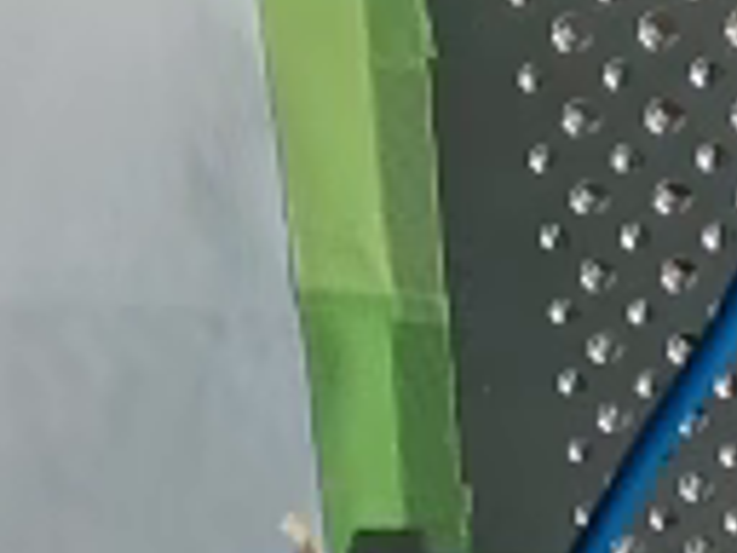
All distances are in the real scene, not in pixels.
(1) What distance is there between the spot at pixel (394, 141) and the spot at pixel (682, 532)?
Solution: 0.126 meters
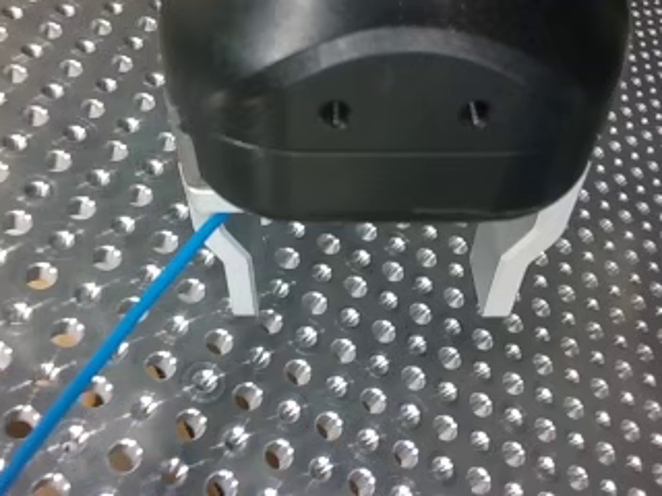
(2) What distance is there between the spot at pixel (553, 317) and the spot at pixel (44, 339)?
Solution: 0.201 meters
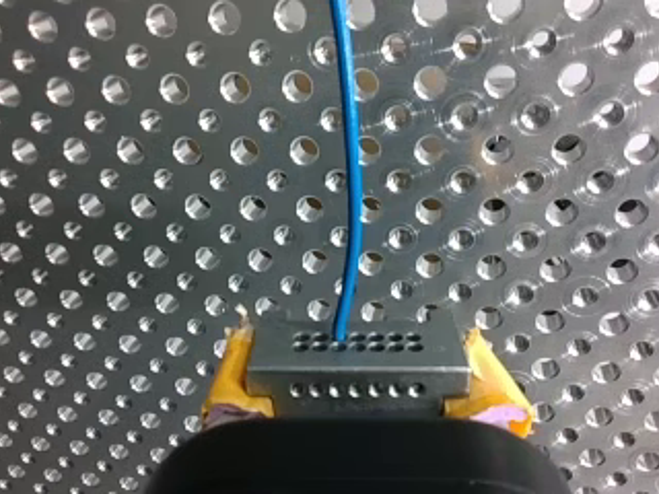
(3) What distance is there between the spot at pixel (106, 182) and the spot at pixel (522, 91)?
Solution: 0.142 meters
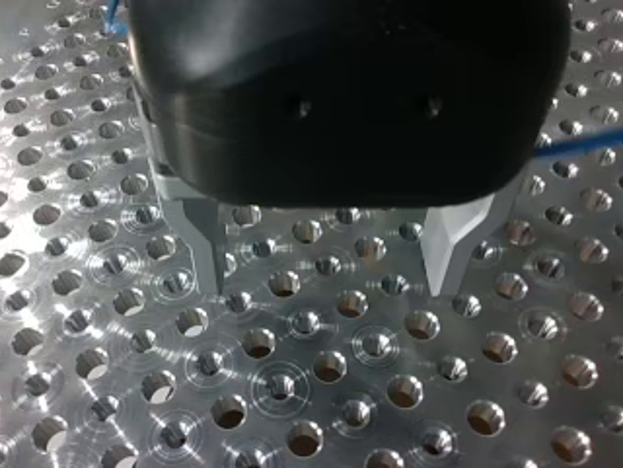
(4) What distance is there between the spot at pixel (553, 129) and the spot at pixel (234, 252)?
Solution: 0.116 meters
